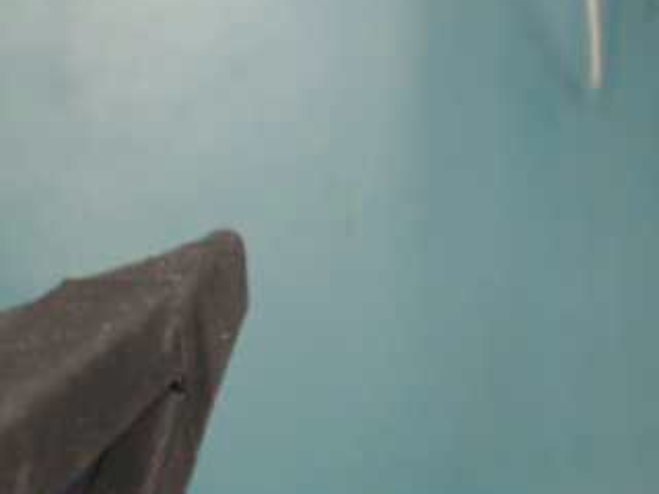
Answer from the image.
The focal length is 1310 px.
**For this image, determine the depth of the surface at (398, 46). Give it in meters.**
roughly 0.371 m

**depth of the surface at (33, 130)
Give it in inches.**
roughly 14.0 in

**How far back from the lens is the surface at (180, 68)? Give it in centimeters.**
roughly 36.8 cm

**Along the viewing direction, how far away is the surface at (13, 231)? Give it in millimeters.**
roughly 336 mm

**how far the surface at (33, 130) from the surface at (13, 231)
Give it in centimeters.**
roughly 3.3 cm

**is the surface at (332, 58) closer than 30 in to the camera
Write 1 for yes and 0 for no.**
1

